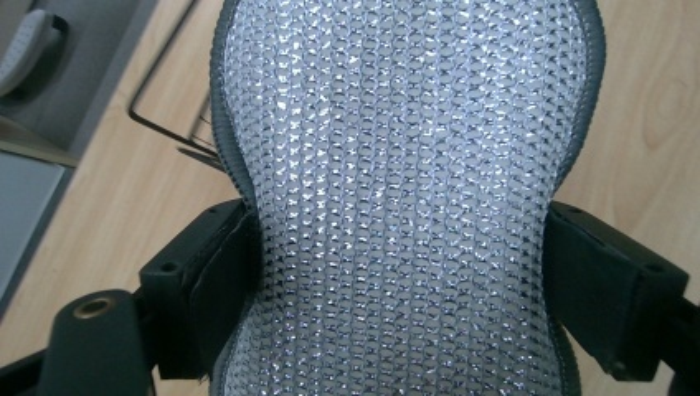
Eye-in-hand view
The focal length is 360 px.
distant one of pixel (111, 279), pixel (53, 30): pixel (53, 30)
estimated 3D distance, pixel (577, 246) to pixel (111, 279): 15.6 in
depth reading for pixel (530, 240): 3.2 in
pixel (53, 30) → pixel (476, 258) length: 73.8 in
depth reading for pixel (476, 258): 3.2 in
depth to pixel (543, 48): 3.1 in
pixel (577, 246) distance from lens: 2.9 in
